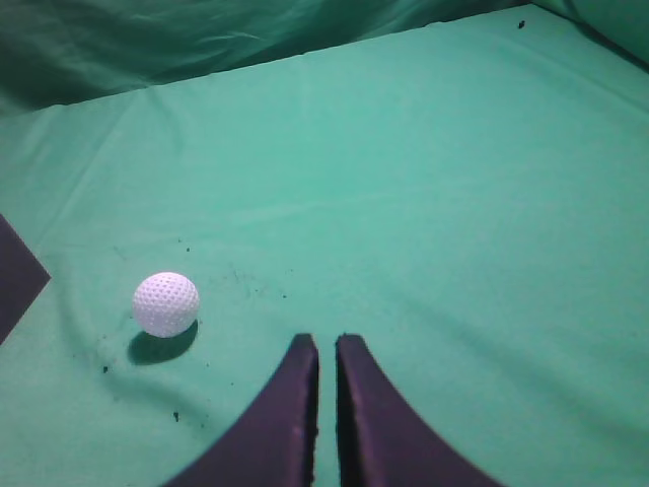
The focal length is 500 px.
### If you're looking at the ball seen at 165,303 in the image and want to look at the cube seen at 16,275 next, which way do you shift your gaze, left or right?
Left

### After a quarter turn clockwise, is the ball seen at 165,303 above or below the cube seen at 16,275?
Below

